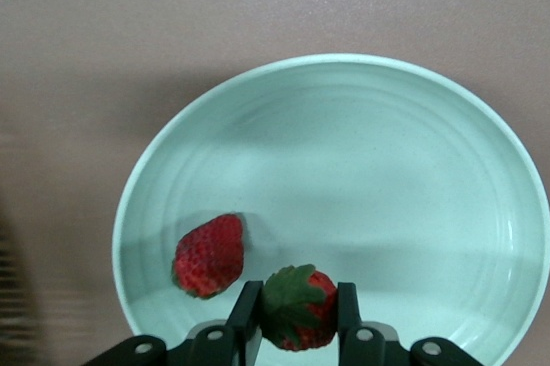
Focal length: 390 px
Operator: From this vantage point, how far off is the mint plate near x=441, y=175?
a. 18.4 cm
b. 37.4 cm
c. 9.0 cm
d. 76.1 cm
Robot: a
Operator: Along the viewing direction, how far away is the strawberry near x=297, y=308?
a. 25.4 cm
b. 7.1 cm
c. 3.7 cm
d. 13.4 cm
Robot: d
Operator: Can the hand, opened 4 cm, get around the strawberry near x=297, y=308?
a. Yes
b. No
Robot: a
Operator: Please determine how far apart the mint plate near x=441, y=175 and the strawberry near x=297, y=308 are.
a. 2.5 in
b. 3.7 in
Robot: b
